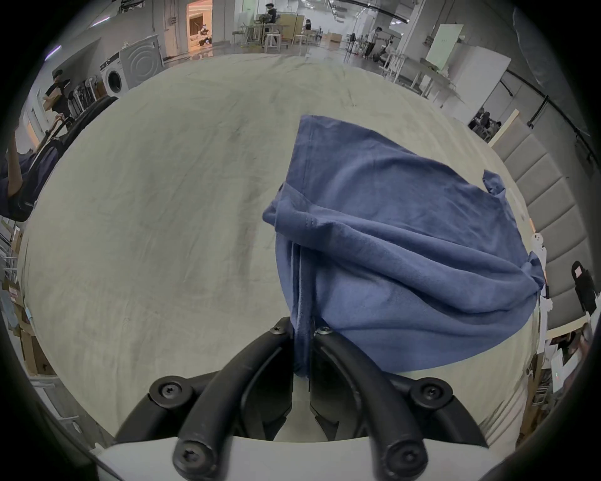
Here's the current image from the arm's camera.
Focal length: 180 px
Question: Is the separation between the spot at pixel (389, 106) and the camera under 20 centimetres? Yes or no?
Answer: No.

Question: Looking at this photo, what's the depth of the spot at pixel (214, 302)? I need it in cm.
Answer: 11.3

Question: How far apart, point to point, are the spot at pixel (280, 343) and the spot at pixel (214, 302)? I need it in cm.
Answer: 6.3

Question: Distance between the spot at pixel (254, 316) and the spot at pixel (192, 196) please
I need it in cm.
Answer: 12.0

Question: Depth of the spot at pixel (192, 196) minus depth of the spot at pixel (254, 316)? I need it in cm.
Answer: 2.9

Question: Distance from camera: which is greater, the spot at pixel (379, 188) or the spot at pixel (280, 343)?
Answer: spot at pixel (379, 188)

Question: Could you work out the distance between the spot at pixel (258, 350) and the spot at pixel (389, 106)? I need it in cm.
Answer: 50.7

